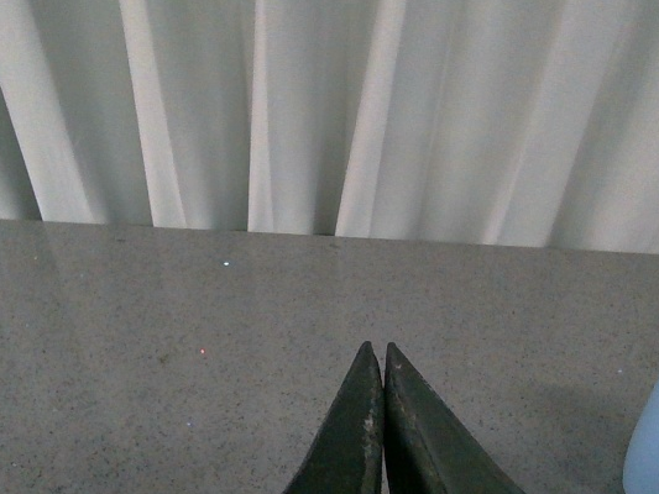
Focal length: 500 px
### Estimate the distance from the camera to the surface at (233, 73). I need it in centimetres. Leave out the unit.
57.4

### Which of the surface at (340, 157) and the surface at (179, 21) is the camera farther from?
surface at (340, 157)

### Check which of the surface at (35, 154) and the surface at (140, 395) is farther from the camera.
surface at (35, 154)

